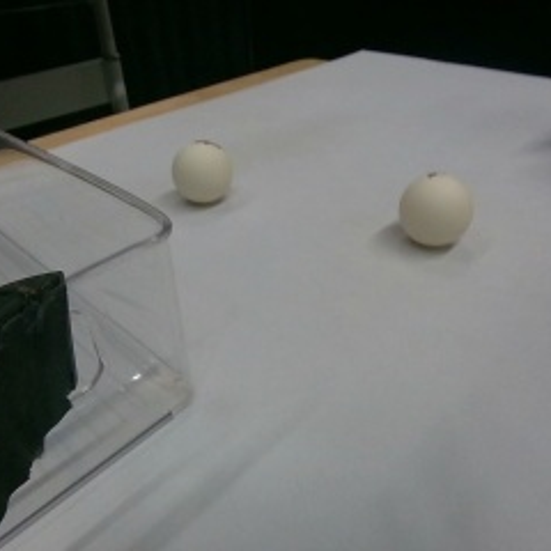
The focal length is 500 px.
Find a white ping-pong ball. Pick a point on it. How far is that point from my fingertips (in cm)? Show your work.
Where the fingertips would meet: pixel (316, 304), depth ≈ 11.2 cm
White ping-pong ball: pixel (435, 200), depth ≈ 26.0 cm
Forward = object depth − fingertip depth = 26.0 − 11.2 = 14.8 cm
Right of the fingertips ≈ 7.7 cm
Down from the fingertips ≈ -4.5 cm
Distance = √(forward² + right² + down²) = √(14.8² + 7.7² + (-4.5)²) = 17.3 cm
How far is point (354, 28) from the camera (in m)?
1.20
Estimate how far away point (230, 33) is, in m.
1.92
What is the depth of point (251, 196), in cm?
34.0
